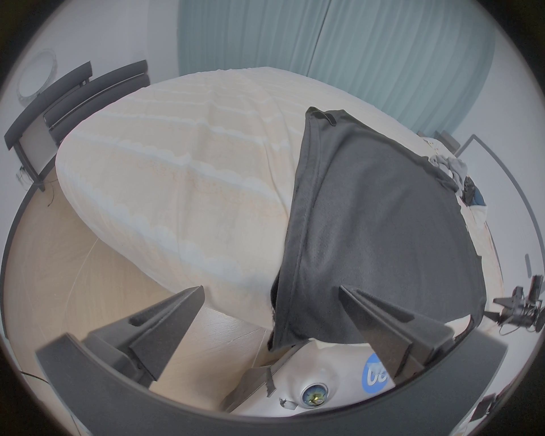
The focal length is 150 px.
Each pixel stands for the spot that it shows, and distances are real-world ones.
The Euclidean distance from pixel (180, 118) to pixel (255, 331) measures 58.1 centimeters.
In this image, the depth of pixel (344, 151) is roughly 19.6 centimeters.
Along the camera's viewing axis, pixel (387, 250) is 13.0 centimeters out.
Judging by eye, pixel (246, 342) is 38.2 centimeters from the camera.
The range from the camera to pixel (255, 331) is 40.6 centimeters.
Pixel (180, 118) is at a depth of 17.8 centimeters.
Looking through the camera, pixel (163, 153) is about 13.5 centimeters away.
